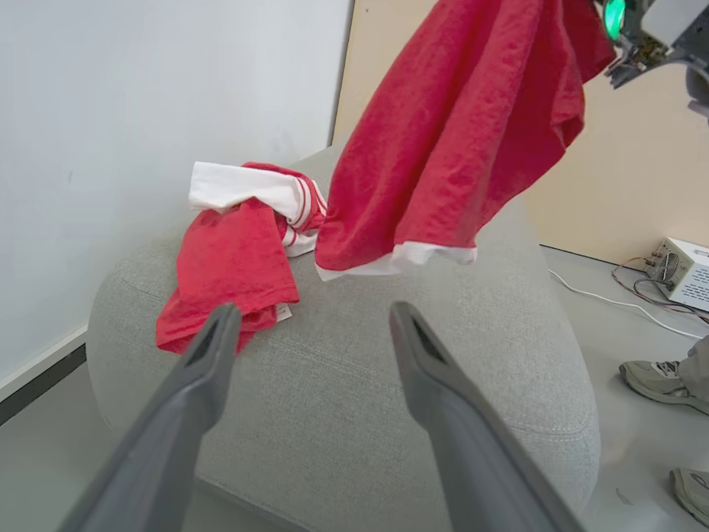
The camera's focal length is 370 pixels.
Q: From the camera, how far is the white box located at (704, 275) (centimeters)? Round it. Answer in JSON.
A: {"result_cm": 132}
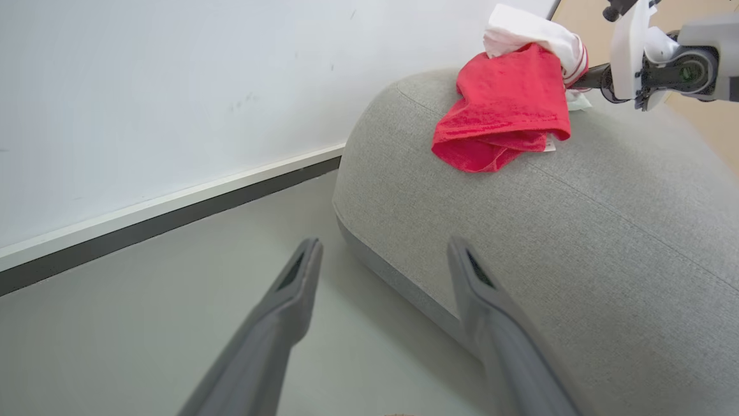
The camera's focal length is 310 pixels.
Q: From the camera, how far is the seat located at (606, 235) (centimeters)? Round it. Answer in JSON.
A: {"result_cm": 29}
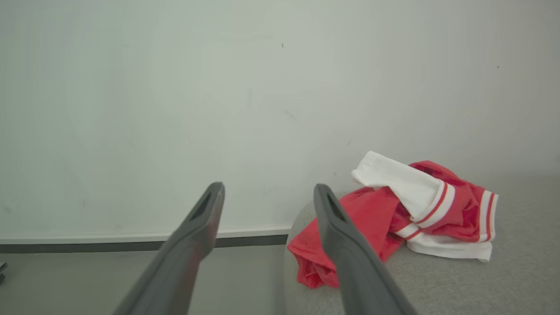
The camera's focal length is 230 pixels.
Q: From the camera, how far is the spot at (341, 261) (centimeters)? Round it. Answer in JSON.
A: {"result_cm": 7}
